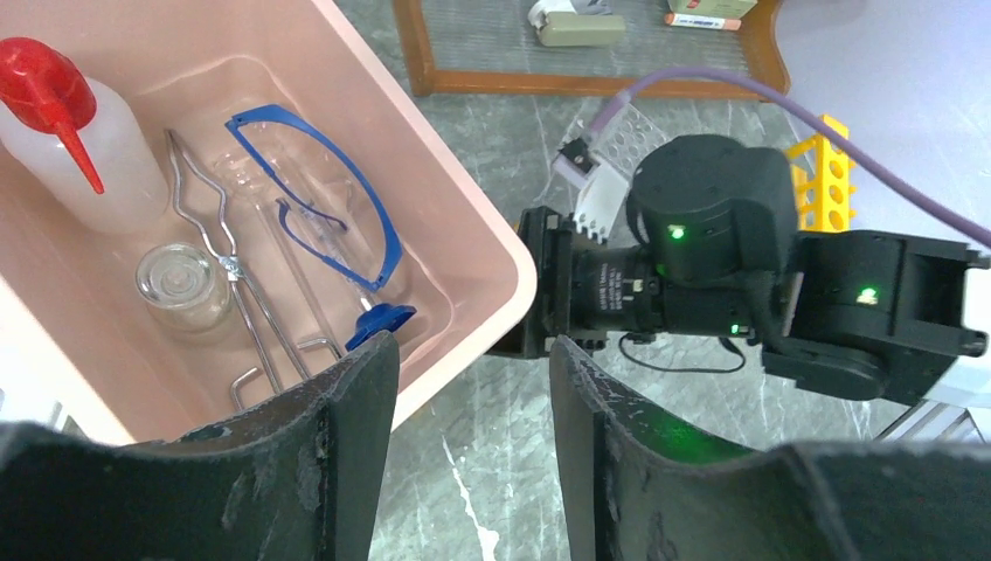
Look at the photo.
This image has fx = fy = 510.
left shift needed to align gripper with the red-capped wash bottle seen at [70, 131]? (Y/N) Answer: Y
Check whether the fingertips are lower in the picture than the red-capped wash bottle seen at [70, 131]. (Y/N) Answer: Y
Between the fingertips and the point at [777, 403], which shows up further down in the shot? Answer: the point at [777, 403]
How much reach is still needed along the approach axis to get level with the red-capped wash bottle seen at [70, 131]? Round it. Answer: 12 cm
